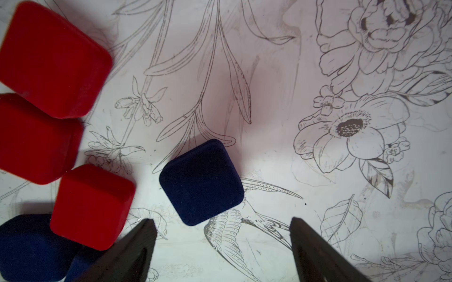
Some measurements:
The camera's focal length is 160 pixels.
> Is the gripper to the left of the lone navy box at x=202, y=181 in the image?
nope
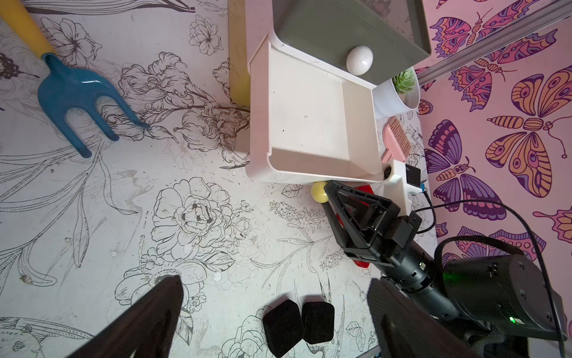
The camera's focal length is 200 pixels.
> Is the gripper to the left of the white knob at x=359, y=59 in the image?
yep
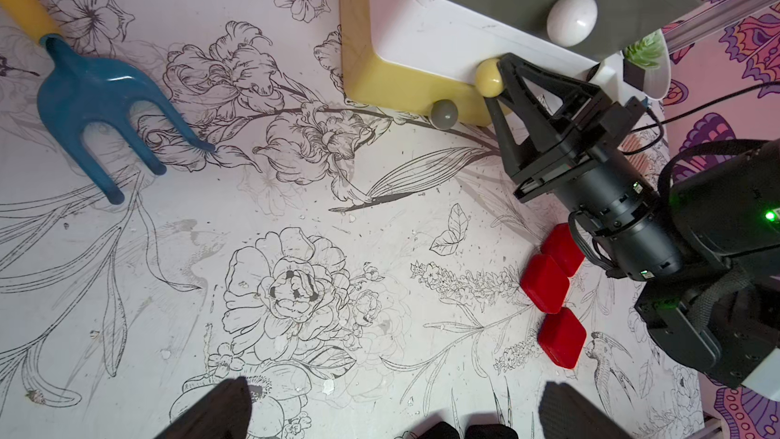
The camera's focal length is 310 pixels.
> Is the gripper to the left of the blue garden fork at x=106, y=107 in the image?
nope
